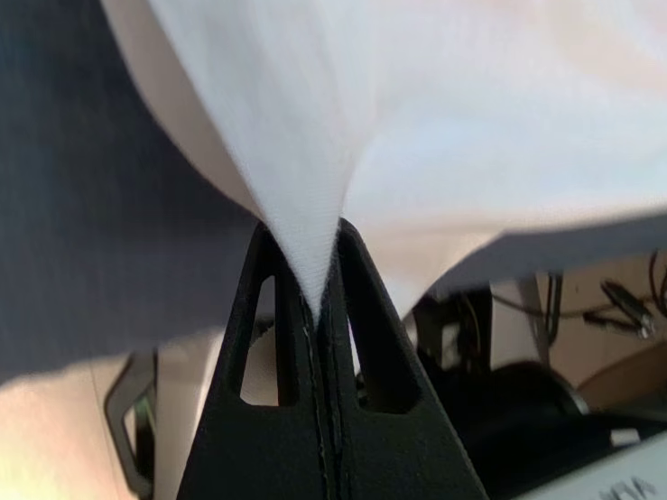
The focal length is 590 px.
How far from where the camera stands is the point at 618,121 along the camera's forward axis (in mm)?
208

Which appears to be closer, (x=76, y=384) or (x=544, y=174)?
(x=544, y=174)

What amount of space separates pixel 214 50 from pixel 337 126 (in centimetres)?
3.4

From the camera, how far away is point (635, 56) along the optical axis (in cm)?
20.3

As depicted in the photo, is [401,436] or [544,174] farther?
[544,174]

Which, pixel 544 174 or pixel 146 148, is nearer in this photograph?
pixel 146 148

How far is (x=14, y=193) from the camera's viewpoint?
0.482ft

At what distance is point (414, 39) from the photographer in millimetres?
167

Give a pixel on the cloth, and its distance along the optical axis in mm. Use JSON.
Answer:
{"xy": [395, 96], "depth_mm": 167}

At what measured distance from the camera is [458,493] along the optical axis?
0.258ft

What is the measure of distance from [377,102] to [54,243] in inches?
3.90

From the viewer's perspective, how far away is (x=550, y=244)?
27.3cm

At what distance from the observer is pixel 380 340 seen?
9.8cm

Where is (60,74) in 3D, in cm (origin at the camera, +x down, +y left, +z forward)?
(-4.4, 6.8, 13.9)

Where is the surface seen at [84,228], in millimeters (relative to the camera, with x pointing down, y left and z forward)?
(-6, 72, 161)

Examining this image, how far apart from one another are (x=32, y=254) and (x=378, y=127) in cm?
10.4

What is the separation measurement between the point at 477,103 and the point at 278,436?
5.14 inches

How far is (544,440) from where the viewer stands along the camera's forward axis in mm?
429
